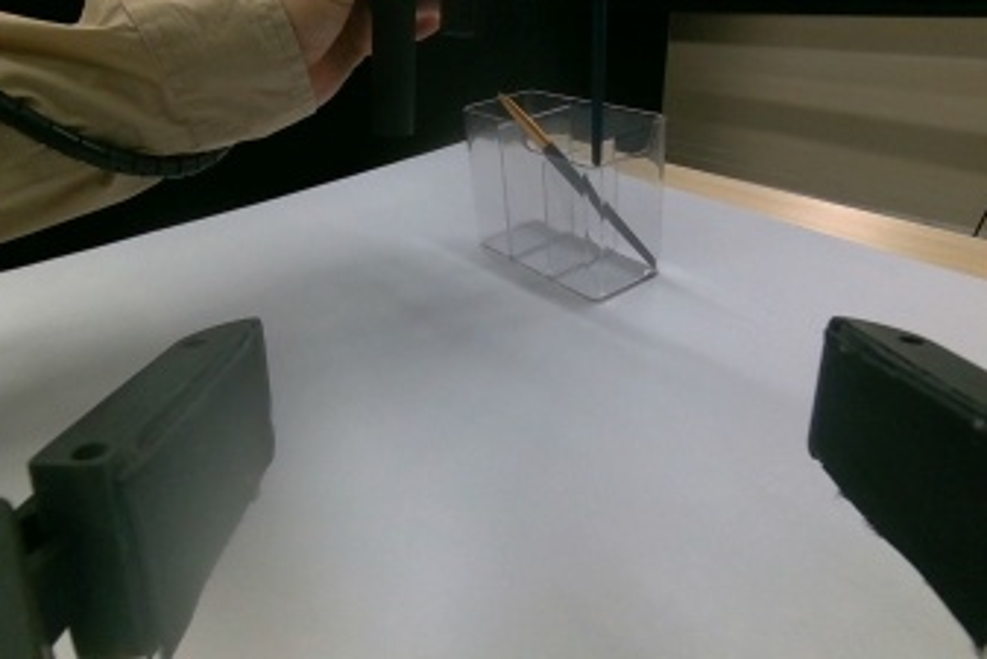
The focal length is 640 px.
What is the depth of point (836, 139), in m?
1.444
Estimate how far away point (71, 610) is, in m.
0.063
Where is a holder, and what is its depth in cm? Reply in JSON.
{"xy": [569, 197], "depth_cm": 36.5}
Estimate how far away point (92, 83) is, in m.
0.285
